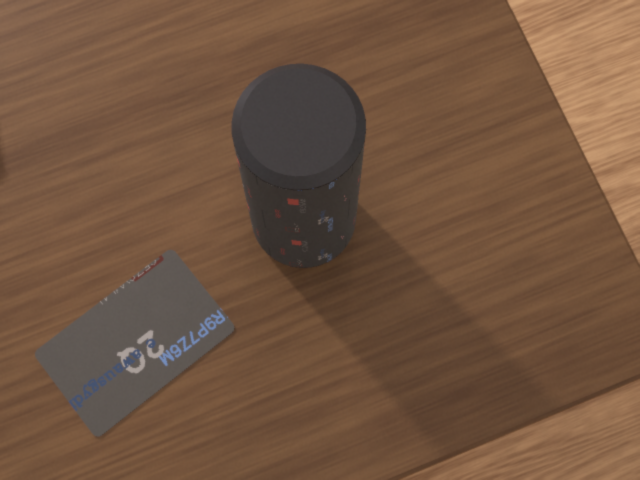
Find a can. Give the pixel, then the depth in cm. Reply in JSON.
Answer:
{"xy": [300, 161], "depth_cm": 40.6}

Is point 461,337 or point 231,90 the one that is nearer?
point 461,337

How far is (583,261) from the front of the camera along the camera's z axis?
0.534 meters

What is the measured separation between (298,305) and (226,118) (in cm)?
10.7

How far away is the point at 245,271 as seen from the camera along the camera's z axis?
0.532 metres

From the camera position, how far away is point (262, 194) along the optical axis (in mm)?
428

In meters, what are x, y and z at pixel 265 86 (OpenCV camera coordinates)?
(-0.021, -0.060, 0.414)

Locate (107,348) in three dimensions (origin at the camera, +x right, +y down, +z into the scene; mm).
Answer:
(-105, 54, 521)

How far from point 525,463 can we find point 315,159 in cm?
89.3

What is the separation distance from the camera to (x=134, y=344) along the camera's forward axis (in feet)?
1.712

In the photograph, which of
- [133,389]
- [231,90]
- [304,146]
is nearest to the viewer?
[304,146]

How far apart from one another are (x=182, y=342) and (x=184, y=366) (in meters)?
0.012

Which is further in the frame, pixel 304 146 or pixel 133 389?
pixel 133 389

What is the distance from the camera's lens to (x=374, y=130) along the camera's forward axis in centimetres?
55.3

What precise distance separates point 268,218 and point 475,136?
0.146 metres

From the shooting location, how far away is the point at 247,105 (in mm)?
412

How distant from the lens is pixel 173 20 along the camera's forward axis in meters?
0.570

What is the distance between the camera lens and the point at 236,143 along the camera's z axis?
41.1 cm
